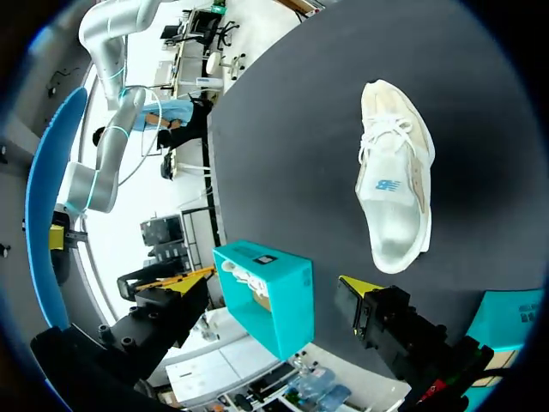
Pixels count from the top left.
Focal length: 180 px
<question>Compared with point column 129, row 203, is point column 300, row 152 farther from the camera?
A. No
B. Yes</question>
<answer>A. No</answer>
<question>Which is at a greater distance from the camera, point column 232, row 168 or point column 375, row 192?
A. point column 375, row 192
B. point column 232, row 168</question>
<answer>B. point column 232, row 168</answer>
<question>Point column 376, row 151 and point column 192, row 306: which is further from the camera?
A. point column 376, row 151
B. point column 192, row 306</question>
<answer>A. point column 376, row 151</answer>
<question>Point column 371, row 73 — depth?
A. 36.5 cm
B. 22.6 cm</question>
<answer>B. 22.6 cm</answer>
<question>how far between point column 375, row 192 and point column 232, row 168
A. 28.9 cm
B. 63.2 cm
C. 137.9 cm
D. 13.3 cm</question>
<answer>B. 63.2 cm</answer>
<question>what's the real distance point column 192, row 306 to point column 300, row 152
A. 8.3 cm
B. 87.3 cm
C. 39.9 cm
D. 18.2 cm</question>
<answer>C. 39.9 cm</answer>
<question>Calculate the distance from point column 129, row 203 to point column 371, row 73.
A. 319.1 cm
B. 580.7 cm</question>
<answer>A. 319.1 cm</answer>
